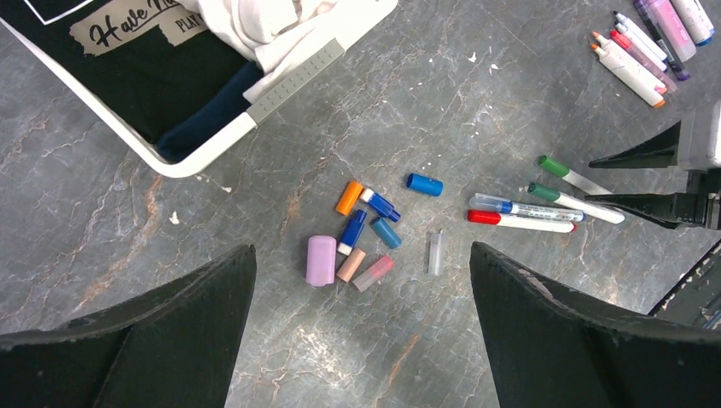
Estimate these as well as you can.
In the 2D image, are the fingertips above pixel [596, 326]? yes
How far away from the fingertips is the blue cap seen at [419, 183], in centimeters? 19.8 cm
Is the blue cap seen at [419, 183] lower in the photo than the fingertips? no
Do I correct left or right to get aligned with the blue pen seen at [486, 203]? right
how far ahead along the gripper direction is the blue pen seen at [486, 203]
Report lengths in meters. 0.149 m
